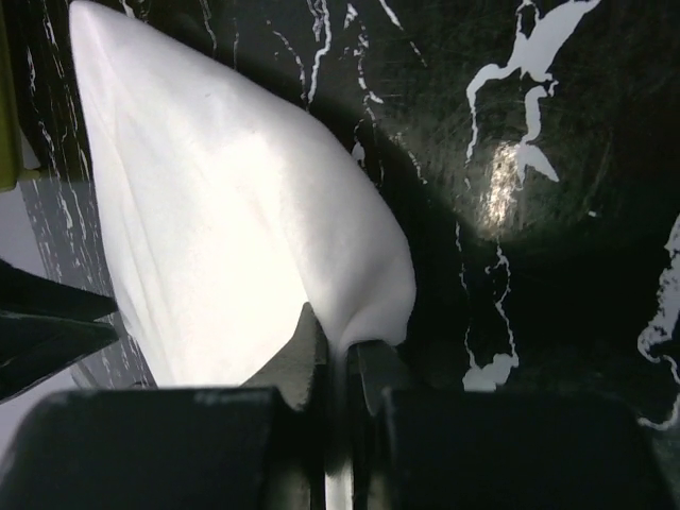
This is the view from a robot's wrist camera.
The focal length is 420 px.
Of the surface at (596, 128) and the surface at (40, 360), the one nearer the lens is the surface at (596, 128).
From the viewpoint of this photo, the surface at (48, 143) is 0.426 m away.
Measured from the camera, the surface at (368, 204) is 0.128 m away.
Seen from the camera, the surface at (458, 413) lies at a depth of 0.033 m.
